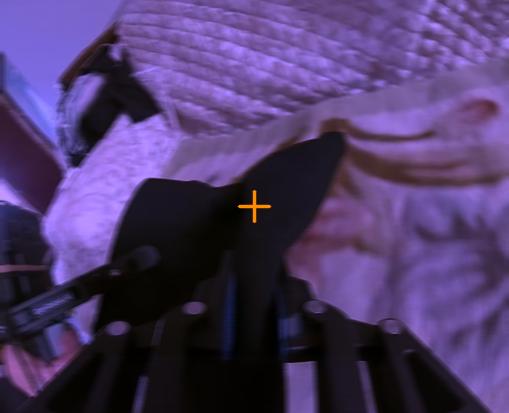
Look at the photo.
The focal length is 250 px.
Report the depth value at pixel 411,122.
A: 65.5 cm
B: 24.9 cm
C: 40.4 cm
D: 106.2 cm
B
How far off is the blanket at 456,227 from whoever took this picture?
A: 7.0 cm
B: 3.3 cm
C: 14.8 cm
C
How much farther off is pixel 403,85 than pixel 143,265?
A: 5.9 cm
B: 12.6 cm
B
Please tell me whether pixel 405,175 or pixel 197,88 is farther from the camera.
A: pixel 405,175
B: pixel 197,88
B
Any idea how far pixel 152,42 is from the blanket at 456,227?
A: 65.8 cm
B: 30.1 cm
A
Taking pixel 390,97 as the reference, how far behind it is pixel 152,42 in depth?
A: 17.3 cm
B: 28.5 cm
A
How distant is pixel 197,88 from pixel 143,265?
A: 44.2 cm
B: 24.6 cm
A
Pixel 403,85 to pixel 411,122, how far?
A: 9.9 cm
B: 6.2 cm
A
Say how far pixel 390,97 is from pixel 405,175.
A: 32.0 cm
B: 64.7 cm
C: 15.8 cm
C
